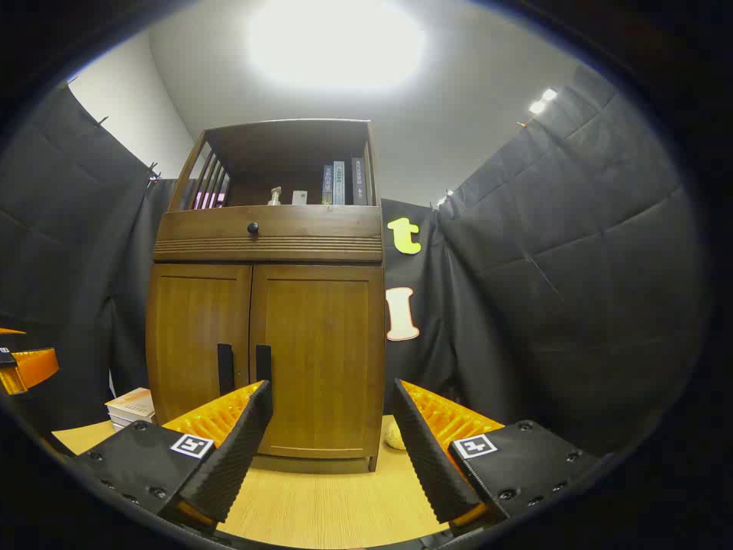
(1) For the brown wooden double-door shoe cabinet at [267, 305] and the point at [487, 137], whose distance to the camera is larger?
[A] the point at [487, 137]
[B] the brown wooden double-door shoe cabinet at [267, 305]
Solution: [A]
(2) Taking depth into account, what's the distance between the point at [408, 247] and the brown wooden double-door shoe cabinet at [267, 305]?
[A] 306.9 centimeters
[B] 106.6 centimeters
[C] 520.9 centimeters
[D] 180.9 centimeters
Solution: [B]
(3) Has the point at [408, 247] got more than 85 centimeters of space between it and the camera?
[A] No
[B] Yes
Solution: [B]
